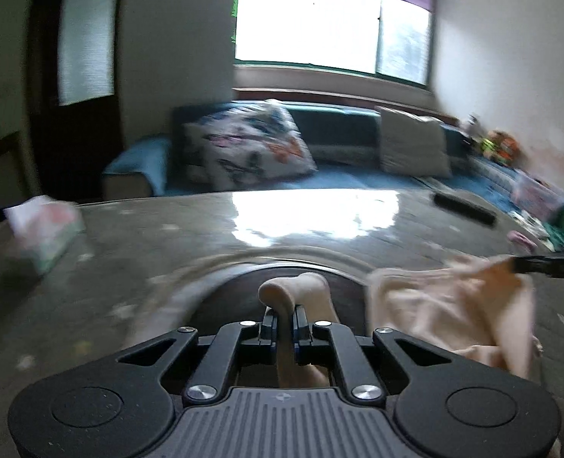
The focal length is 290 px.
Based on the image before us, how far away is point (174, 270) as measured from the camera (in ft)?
1.065

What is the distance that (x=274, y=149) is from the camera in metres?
1.478

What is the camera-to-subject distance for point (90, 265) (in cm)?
31.6

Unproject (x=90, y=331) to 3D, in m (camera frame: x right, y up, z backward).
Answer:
(-0.196, -0.102, -0.228)

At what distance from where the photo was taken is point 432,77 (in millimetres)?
2458

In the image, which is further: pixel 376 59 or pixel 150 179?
pixel 376 59

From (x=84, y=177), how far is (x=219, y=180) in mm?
1318

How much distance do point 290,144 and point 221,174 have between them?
43.0 centimetres

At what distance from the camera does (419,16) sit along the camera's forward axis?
2.145m

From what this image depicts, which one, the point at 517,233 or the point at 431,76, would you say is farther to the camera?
the point at 431,76

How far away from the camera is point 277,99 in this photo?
6.676 feet

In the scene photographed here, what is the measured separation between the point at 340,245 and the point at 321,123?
61.82 inches

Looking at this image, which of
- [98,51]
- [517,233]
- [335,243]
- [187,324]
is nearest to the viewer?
[187,324]

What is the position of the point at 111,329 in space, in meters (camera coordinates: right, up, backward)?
(-0.172, -0.099, -0.236)

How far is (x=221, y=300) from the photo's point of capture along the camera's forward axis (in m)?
0.293

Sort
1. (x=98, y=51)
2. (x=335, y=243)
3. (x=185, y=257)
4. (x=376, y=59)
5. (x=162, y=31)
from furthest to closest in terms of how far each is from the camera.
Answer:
(x=376, y=59), (x=98, y=51), (x=162, y=31), (x=335, y=243), (x=185, y=257)

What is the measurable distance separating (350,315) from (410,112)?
8.695 feet

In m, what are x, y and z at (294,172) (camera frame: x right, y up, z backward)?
(0.068, 0.307, -1.519)

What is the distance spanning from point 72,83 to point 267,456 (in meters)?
2.625

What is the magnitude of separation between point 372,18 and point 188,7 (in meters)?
1.820

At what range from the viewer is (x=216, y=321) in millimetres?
265

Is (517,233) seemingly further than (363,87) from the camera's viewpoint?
No

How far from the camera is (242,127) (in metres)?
1.480
